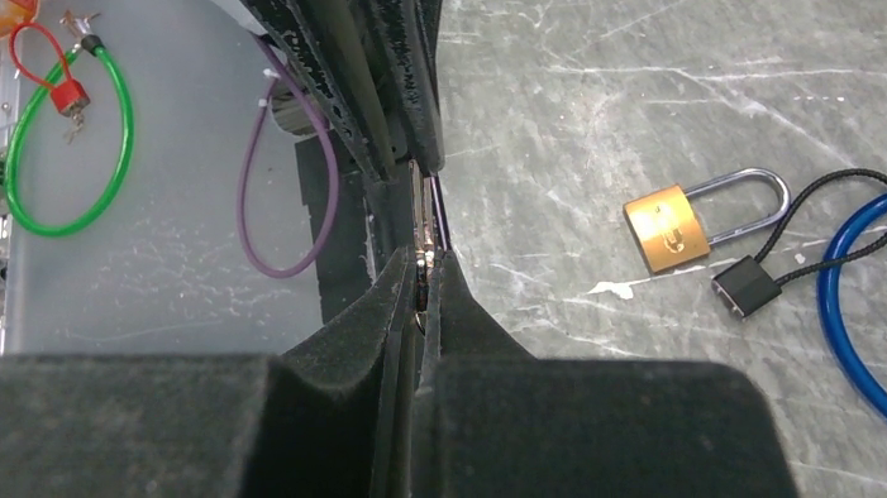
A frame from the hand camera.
the padlock seen at (673, 242) aperture needed	0.046 meters.
the padlock seen at (673, 242) length estimate	0.117 meters.
viewer distance to the padlock seen at (673, 242)	0.411 meters.
